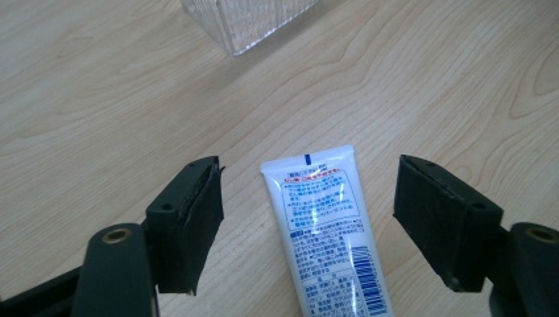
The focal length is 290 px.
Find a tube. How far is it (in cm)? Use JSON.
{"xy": [326, 229], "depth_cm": 15.6}
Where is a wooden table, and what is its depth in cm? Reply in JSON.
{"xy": [99, 99], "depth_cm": 21.9}
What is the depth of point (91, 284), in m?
0.052
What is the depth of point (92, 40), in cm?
24.1
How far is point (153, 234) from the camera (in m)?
0.068
